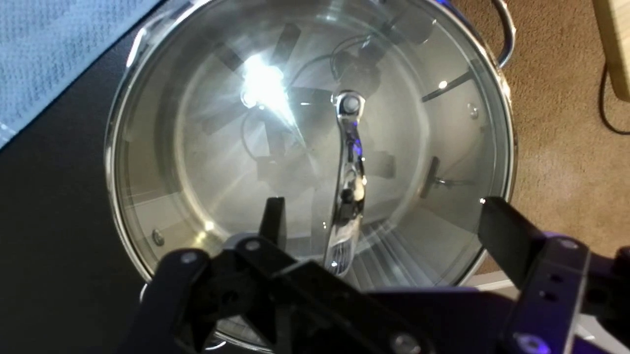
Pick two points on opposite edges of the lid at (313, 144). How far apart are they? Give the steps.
Physical size ~ 23.6 cm
Edge pixels: (110, 144), (512, 144)
Apparent size = 512 - 110 = 402 px
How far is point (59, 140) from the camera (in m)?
0.298
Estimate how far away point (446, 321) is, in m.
0.086
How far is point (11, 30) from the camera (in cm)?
27.0
